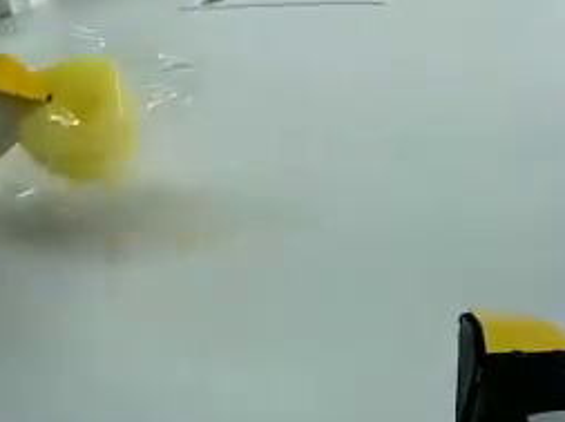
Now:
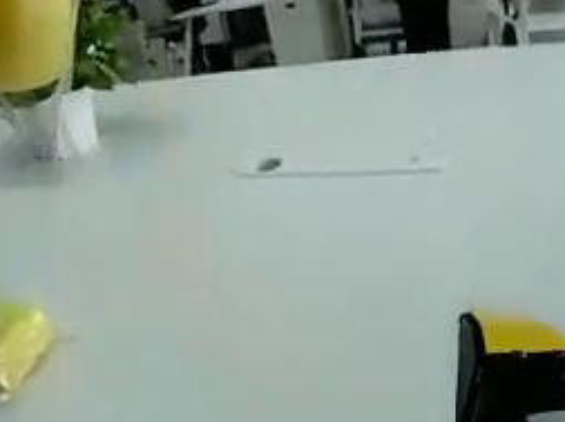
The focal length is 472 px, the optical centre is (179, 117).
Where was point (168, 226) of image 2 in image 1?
[112, 52]
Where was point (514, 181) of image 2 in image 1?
[465, 15]
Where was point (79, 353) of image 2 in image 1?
[15, 162]
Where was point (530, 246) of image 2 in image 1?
[480, 64]
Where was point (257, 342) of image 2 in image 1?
[193, 137]
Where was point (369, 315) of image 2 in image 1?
[309, 112]
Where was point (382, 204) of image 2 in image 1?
[327, 25]
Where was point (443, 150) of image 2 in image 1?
out of view
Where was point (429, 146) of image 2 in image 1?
out of view
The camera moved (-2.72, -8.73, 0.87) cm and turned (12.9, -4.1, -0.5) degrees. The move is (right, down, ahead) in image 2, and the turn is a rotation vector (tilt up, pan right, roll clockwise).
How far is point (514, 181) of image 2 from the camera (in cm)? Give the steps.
Same point in image 1: (465, 15)
Lens distortion: too large to triangulate
Depth ≈ 44.9 cm
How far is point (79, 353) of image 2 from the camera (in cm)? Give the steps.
Same point in image 1: (15, 162)
Lens distortion: too large to triangulate
Depth ≈ 38.9 cm
